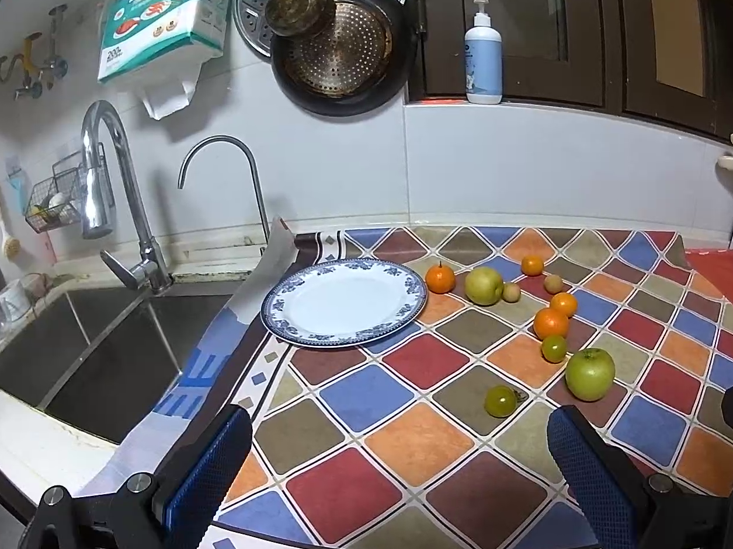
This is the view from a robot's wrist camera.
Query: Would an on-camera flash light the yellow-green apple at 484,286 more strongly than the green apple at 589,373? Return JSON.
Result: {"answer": "no"}
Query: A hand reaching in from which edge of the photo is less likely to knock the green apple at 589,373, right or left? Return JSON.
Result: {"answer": "left"}
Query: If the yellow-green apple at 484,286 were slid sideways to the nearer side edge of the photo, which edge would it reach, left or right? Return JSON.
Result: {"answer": "right"}
